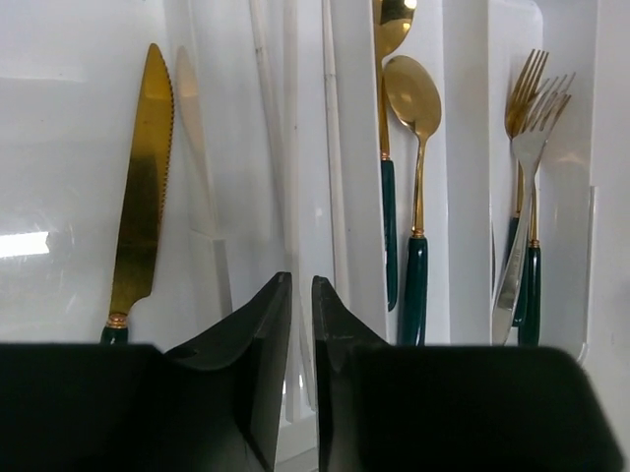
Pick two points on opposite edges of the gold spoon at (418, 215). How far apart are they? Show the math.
True size ≈ 15.1 cm
Edges: (410, 58), (425, 323)
Size in pixels = √((425 − 410)² + (323 − 58)²) = 265 px
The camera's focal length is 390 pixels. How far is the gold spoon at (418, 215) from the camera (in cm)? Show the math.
Depth = focal length × true size ÷ size in pixels = 390 × 15.1 ÷ 265 = 22.2 cm
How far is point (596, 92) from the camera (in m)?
0.32
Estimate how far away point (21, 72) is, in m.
0.14
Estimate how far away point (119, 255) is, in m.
0.15
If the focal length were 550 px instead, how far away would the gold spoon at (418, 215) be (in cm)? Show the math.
Depth = focal length × true size ÷ size in pixels = 550 × 15.1 ÷ 265 = 31.3 cm
